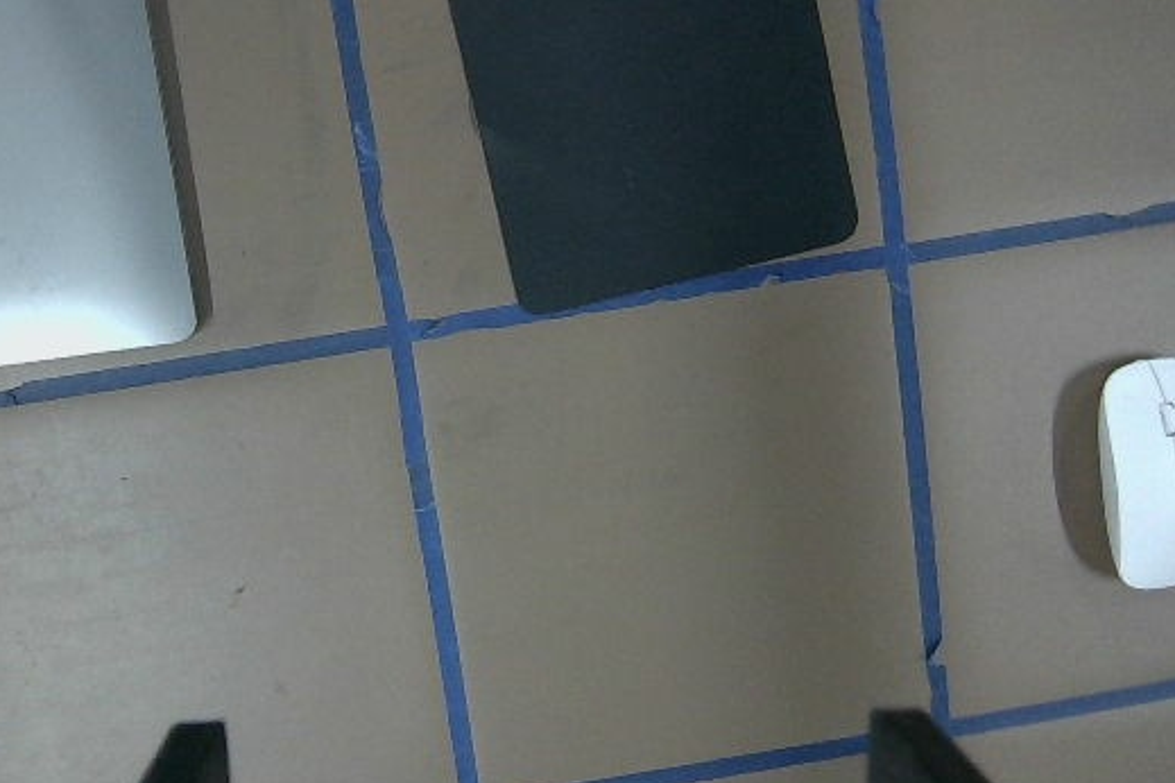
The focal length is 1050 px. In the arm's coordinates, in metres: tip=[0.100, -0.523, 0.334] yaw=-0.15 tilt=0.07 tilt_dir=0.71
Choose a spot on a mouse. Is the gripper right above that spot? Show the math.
Mouse: at (1142, 403)
Where the gripper would land: (463, 451)
Gap right in the picture ≈ 0.316 m
Gap up in the picture ≈ 0.016 m
Picture right, in the arm's axes = (cos(yaw), sin(yaw)) = (cos(-0.15), sin(-0.15)) = (0.989, -0.149)
Picture up, in the arm's axes = (-sin(yaw), cos(yaw)) = (0.149, 0.989)
Move = gap right × picture right + gap up × picture up = 0.316 × (0.989, -0.149) + 0.016 × (0.149, 0.989) = (0.315, -0.031) m
Goal = tip + move = (0.100, -0.523) + (0.315, -0.031) = (0.415, -0.554) m
Distance to move = √(0.315² + (-0.031)²) = 0.317 m
Lined up (within 0.02 m)? 0.317 ≥ 0.02, so no
